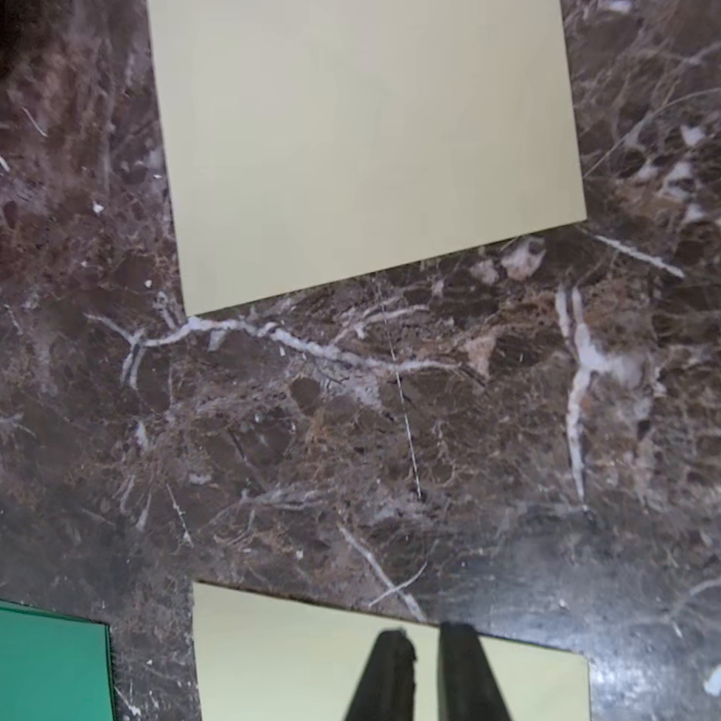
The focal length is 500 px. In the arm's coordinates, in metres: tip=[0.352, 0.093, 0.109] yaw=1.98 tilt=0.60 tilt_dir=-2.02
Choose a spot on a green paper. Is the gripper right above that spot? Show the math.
Green paper: pixel (32, 680)
Spot straight below the gripper: (534, 509)
Error right in the picture ≈ -0.327 m
Error up in the picture ≈ -0.149 m
Picture right, in the arm's axes = (cos(yaw), sin(yaw)) = (cos(1.98), sin(1.98)) = (-0.398, 0.917)
Picture up, in the arm's axes = (-sin(yaw), cos(yaw)) = (-0.917, -0.398)
Move = error right × picture right + error up × picture up = -0.327 × (-0.398, 0.917) + (-0.149) × (-0.917, -0.398) = (0.267, -0.241) m
Target = tip + move = (0.352, 0.093) + (0.267, -0.241) = (0.619, -0.148) m
Distance to move = √(0.267² + (-0.241)²) = 0.360 m
Lined up (within 0.02 m)? 0.360 ≥ 0.02, so no
